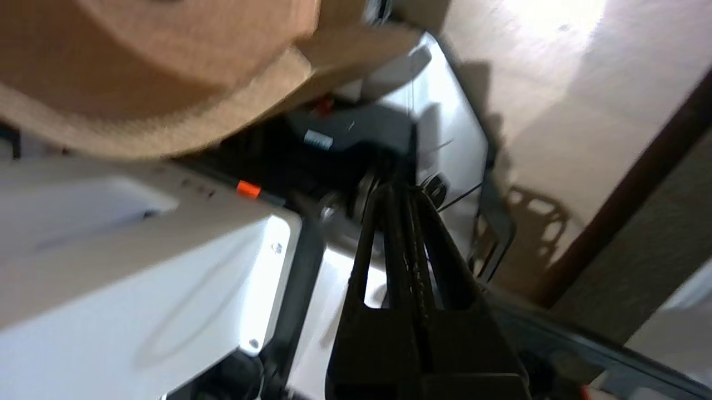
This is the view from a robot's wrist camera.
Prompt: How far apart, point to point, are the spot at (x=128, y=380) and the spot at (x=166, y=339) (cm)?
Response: 2.9 cm

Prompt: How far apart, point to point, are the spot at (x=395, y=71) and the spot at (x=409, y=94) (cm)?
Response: 3.5 cm

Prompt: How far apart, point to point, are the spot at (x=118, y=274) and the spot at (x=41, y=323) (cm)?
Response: 3.6 cm

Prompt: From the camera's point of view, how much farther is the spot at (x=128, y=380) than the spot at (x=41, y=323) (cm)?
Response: 6.6 cm

